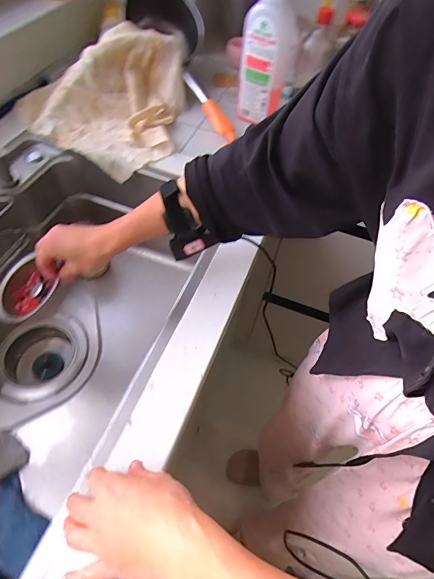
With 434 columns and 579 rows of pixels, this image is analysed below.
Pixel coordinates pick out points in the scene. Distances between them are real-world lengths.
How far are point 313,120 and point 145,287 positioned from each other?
0.533 m

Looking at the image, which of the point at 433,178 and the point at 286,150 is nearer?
the point at 433,178

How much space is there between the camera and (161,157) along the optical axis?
0.683m

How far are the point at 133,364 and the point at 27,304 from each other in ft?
0.788

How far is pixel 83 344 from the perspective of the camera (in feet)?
2.296

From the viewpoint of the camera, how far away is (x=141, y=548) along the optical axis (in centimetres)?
26.0

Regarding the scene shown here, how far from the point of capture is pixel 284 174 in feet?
1.141

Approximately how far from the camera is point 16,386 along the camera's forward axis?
638mm

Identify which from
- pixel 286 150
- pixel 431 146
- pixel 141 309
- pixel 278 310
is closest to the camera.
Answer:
pixel 431 146

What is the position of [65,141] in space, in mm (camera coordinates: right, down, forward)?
(-294, -287, 693)

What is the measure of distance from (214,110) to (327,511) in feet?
2.397

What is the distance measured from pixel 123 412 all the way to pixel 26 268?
30.0cm

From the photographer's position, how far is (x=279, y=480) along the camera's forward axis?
991 mm

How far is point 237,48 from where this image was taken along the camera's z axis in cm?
87.1

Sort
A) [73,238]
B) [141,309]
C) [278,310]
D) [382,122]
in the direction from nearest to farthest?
[382,122], [73,238], [141,309], [278,310]

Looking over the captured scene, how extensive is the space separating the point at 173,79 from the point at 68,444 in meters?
0.750

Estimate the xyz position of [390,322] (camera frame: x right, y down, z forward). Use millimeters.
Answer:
(143, 27, 293)

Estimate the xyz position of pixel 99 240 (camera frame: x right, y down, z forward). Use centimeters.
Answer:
(-15.1, -6.3, 45.8)

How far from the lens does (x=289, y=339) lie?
852 mm

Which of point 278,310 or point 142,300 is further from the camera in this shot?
point 278,310

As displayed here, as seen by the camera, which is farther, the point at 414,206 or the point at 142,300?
the point at 142,300

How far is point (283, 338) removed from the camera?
2.788 feet

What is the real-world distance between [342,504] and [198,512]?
0.337m
